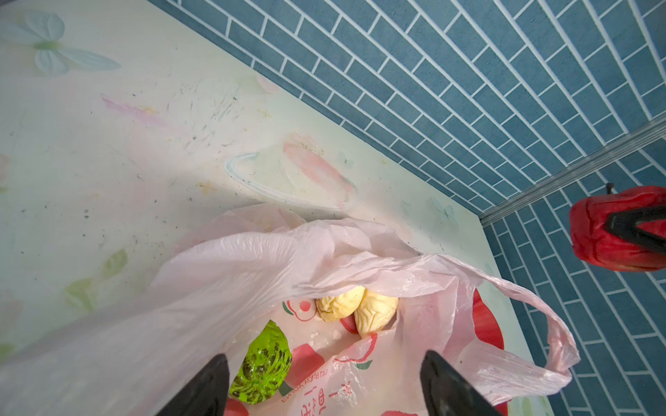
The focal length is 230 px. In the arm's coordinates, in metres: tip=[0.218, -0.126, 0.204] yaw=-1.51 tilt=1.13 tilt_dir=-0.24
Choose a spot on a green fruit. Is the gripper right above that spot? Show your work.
Green fruit: pixel (263, 363)
Where the gripper would land: (215, 380)
Offset right in the image ≈ 0.025 m
Offset up in the image ≈ 0.011 m
Image right, in the arm's axes = (cos(yaw), sin(yaw)) = (cos(-1.51), sin(-1.51)) = (0.061, -0.998)
Image up, in the arm's axes = (-sin(yaw), cos(yaw)) = (0.998, 0.061)
Move = offset right × image right + offset up × image up = 0.025 × (0.061, -0.998) + 0.011 × (0.998, 0.061) = (0.013, -0.024) m
New position = tip + move = (0.218, -0.126) + (0.013, -0.024) = (0.231, -0.150) m
Distance to move = √(0.013² + (-0.024)²) = 0.027 m
Lined up (within 0.02 m)? 0.027 ≥ 0.02, so no
